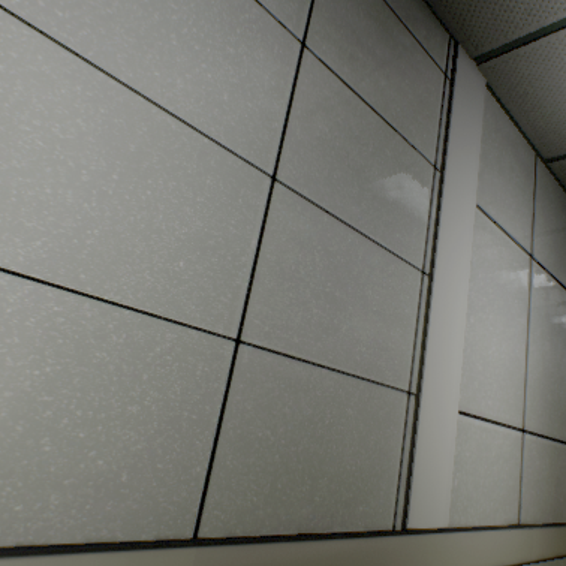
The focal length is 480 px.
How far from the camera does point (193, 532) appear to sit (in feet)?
3.77

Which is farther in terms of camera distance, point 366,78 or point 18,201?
point 366,78

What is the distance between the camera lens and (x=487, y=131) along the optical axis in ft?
8.01

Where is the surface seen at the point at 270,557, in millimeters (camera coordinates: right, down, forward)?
(-28, 708, 1231)

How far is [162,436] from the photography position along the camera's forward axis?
3.68ft

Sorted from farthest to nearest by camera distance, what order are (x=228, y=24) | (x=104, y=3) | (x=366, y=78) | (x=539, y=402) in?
(x=539, y=402), (x=366, y=78), (x=228, y=24), (x=104, y=3)

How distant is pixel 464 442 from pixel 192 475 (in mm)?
1351

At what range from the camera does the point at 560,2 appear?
192cm

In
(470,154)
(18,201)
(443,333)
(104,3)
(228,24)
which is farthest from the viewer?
(470,154)

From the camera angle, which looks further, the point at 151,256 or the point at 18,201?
the point at 151,256

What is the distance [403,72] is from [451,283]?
0.90m

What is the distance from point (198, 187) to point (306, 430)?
752 millimetres

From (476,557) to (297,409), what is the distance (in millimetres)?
1208

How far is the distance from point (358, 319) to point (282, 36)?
0.93 m

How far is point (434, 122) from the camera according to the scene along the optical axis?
2.07 m

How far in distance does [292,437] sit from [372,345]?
0.46m

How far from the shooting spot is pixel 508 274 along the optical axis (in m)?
2.47

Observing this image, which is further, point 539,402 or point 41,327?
point 539,402

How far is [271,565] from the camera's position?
4.04ft

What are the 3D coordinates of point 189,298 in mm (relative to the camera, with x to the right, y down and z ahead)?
(-223, 40, 1199)

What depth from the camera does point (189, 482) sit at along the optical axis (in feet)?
3.79

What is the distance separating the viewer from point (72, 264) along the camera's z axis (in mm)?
1032

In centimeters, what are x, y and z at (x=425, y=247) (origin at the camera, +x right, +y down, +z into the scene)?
(60, -14, 193)
